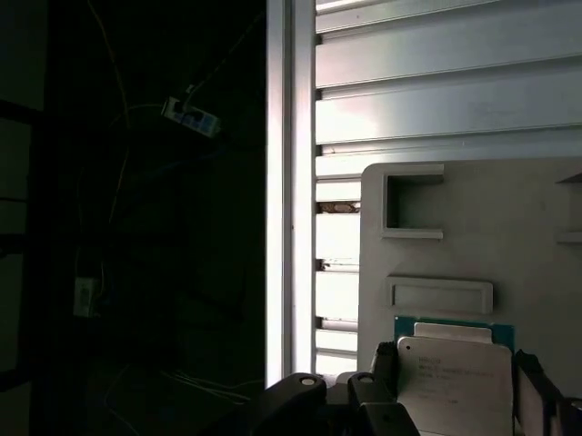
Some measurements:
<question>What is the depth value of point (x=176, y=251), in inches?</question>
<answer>50.5</answer>
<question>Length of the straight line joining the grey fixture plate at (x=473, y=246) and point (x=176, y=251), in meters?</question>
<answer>1.199</answer>
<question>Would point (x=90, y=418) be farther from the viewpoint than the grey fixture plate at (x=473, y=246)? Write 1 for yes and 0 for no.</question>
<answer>1</answer>
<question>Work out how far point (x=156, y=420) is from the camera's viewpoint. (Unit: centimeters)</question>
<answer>130.3</answer>
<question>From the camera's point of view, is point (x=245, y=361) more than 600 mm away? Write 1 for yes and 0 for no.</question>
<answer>1</answer>
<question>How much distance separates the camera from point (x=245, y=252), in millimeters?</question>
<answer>1156</answer>
